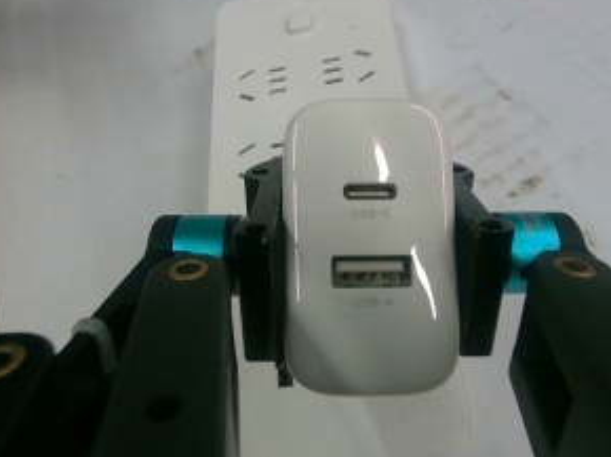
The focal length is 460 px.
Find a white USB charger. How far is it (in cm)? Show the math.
Location: (367, 253)
Endpoints: (368, 101), (372, 394)
Size in pixels = √((372 - 368)² + (394 - 101)²) = 293 px
Real size ≈ 6.0 cm
Depth = focal length · real size / size in pixels = 460 · 6.0 / 293 = 9.4 cm
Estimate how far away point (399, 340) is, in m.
0.09
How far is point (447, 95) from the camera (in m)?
0.22
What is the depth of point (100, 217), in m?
0.23
